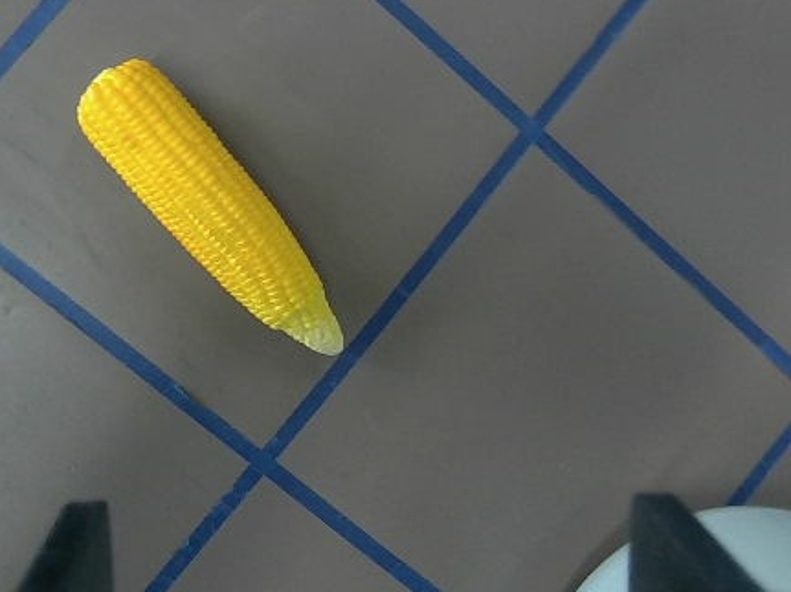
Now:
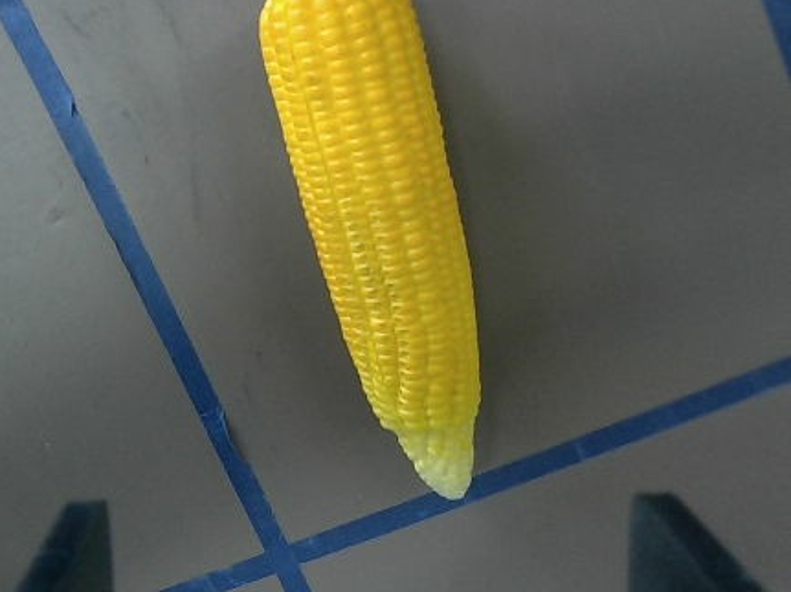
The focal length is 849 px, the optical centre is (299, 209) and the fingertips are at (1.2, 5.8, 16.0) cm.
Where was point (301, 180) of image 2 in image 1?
[149, 202]
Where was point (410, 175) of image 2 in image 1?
[207, 165]
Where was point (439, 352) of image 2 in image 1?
[278, 260]
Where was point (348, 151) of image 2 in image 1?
[166, 168]
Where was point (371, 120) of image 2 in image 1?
[169, 144]
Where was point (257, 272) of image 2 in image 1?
[152, 280]
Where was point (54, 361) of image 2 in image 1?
[51, 408]
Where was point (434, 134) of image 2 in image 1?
[210, 138]
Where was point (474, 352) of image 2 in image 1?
[300, 253]
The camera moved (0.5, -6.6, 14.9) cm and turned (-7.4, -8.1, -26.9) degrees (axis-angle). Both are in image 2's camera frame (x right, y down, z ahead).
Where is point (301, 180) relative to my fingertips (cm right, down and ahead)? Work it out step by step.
Match in image 1: (149, 202)
Lens distortion: small
With the camera's turn undone = (149, 202) rotated by (7.4, 8.1, 26.9) degrees = (310, 57)
Parallax in y = 57 - 180 = -123 px
Pixels from centre = 57 - 209 = -152 px
Depth = (focal length × move down - pixels from centre × move ahead) / parallax = (849 × (-6.6) - (-152) × 14.9) / (-123) = (-5603.4 - (-2264.8)) / (-123) = -3338.6 / (-123) = 27.1 cm
Right of the camera = (x - centre x) × depth / focal length = (301 - 299) × 27.1 / 849 = 0.1 cm
Down from the camera = (y - centre y) × depth / focal length = (180 - 209) × 27.1 / 849 = -0.9 cm
From the fingertips = (right, down, depth) - fingertips = (0.1, -0.9, 27.1) - (1.2, 5.8, 16.0) = (-1.1, -6.7, 11.1) cm
If I closed now, would that point be between the fingertips? no
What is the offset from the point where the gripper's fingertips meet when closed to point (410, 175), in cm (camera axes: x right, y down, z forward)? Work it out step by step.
Match in image 1: (207, 165)
Lens distortion: small
With the camera's turn undone = (207, 165) rotated by (7.4, 8.1, 26.9) degrees = (379, 48)
Parallax in y = 48 - 175 = -127 px
Pixels from centre = 48 - 209 = -161 px
Depth = (focal length × move down - pixels from centre × move ahead) / parallax = (849 × (-6.6) - (-161) × 14.9) / (-127) = (-5603.4 - (-2398.9)) / (-127) = -3204.5 / (-127) = 25.2 cm
Right of the camera = (x - centre x) × depth / focal length = (410 - 299) × 25.2 / 849 = 3.3 cm
Down from the camera = (y - centre y) × depth / focal length = (175 - 209) × 25.2 / 849 = -1.0 cm
From the fingertips = (right, down, depth) - fingertips = (3.3, -1.0, 25.2) - (1.2, 5.8, 16.0) = (2.1, -6.8, 9.2) cm
If I closed now, would that point be between the fingertips? no
